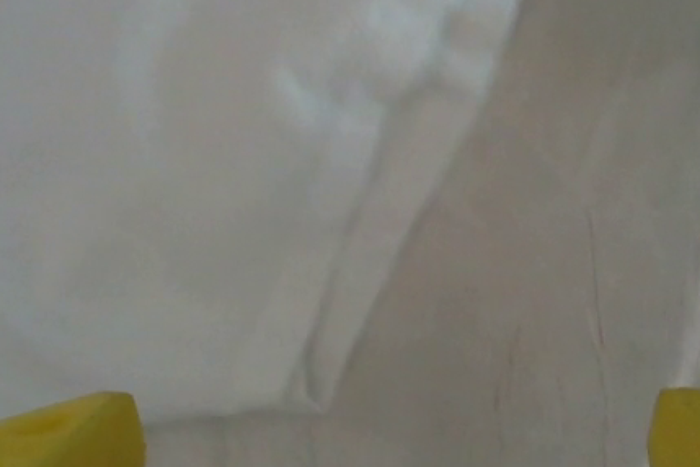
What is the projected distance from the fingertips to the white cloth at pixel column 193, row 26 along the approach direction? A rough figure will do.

8 inches

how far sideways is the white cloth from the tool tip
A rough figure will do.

3 inches to the left

